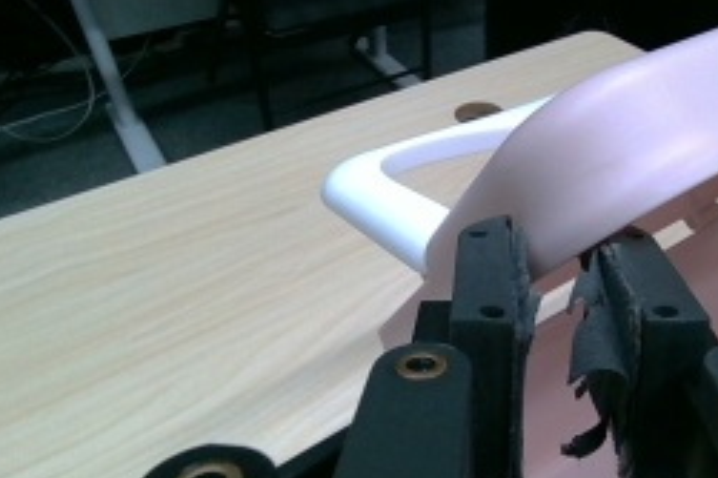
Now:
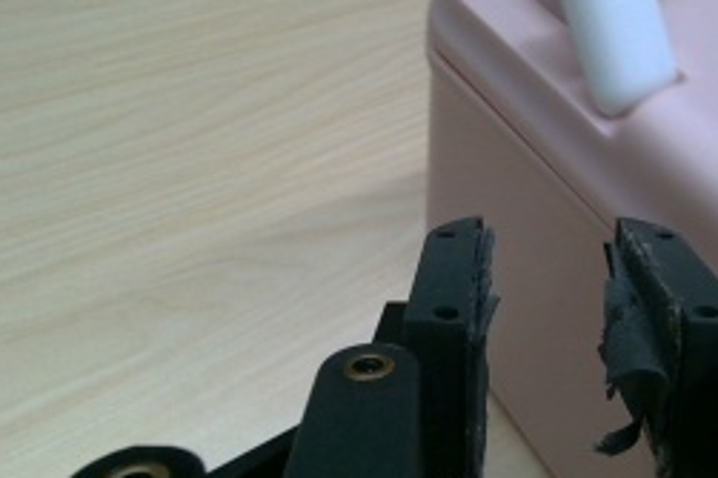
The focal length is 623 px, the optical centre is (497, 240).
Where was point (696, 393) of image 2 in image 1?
on the gripper
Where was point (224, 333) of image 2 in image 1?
out of view
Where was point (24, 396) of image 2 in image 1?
out of view
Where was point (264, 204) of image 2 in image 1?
out of view
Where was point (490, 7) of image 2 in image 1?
hidden
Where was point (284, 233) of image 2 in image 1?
out of view
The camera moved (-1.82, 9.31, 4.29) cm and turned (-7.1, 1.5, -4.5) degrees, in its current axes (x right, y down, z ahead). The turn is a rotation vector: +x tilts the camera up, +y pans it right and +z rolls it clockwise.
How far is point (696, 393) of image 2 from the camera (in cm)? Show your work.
Same point in image 1: it moves with the camera, so can't triangulate
Depth ≈ 7.5 cm
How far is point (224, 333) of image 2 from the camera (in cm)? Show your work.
Same point in image 1: out of view, so can't triangulate
Depth ≈ 24.7 cm
